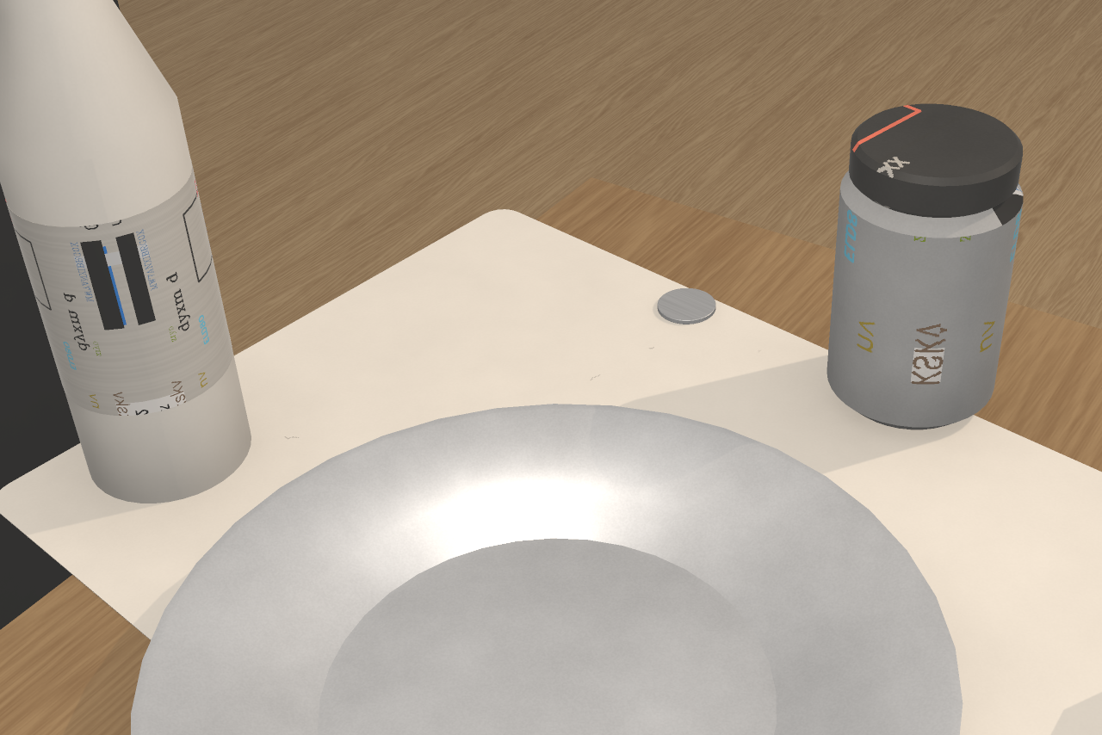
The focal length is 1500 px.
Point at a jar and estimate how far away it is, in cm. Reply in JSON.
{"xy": [924, 264], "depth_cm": 49.7}
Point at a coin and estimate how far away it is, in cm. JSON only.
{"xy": [686, 305], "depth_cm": 61.4}
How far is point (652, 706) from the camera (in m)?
0.443
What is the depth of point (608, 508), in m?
0.507
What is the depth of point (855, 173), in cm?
50.3
